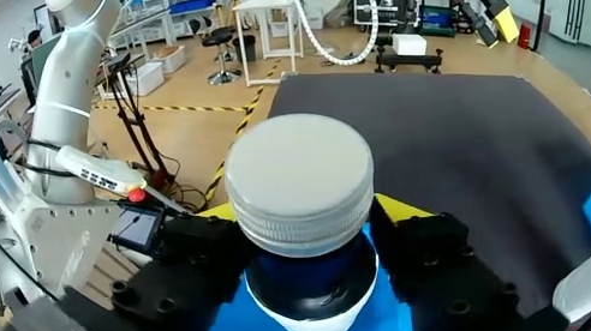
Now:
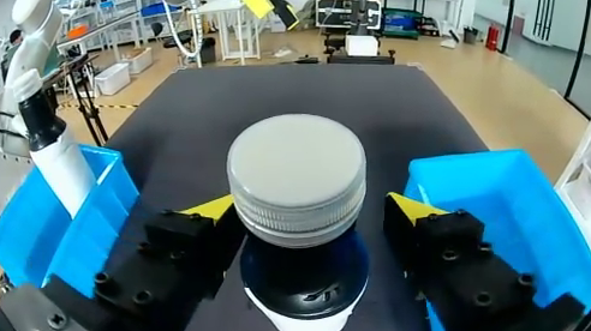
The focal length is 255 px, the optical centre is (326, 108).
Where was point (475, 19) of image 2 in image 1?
hidden
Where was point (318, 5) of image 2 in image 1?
[357, 2]
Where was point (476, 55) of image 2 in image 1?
[509, 53]
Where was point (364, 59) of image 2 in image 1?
[412, 58]
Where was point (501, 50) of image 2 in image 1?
[533, 49]
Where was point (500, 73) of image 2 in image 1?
[532, 72]
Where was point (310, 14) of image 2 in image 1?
[347, 11]
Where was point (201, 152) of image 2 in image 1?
[418, 190]
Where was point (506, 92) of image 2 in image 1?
[544, 92]
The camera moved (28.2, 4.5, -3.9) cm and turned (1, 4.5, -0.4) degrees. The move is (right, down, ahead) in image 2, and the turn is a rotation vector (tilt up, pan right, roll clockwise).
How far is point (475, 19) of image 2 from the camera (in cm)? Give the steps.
Same point in image 1: hidden, so can't triangulate
Estimated depth ≈ 407.2 cm
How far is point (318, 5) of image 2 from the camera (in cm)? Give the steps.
Same point in image 1: (357, 2)
Lens distortion: too large to triangulate
Estimated depth ≈ 339.8 cm
